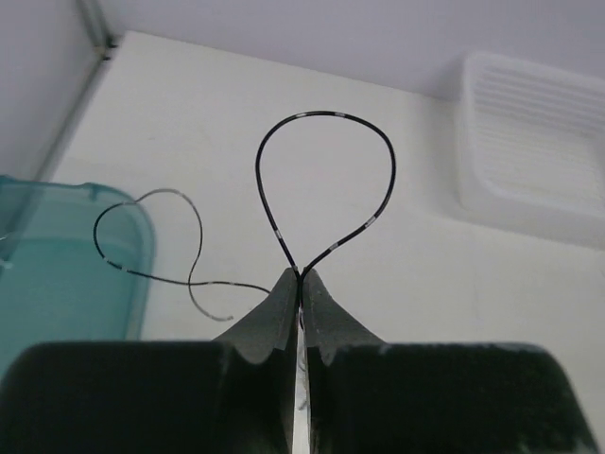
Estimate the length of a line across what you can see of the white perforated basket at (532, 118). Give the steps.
True span ≈ 27.4 cm
Edge pixels: (531, 63), (531, 234)
Span in pixels = 234 - 63 = 171 px
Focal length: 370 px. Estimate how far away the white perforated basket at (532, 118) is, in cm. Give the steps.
Distance from the camera = focal length · true span / span in pixels = 370 · 27.4 / 171 = 59.3 cm
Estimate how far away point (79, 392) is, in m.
0.030
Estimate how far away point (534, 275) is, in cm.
53.1
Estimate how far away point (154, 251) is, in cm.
48.5
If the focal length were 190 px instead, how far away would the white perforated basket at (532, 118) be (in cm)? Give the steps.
Distance from the camera = focal length · true span / span in pixels = 190 · 27.4 / 171 = 30.4 cm
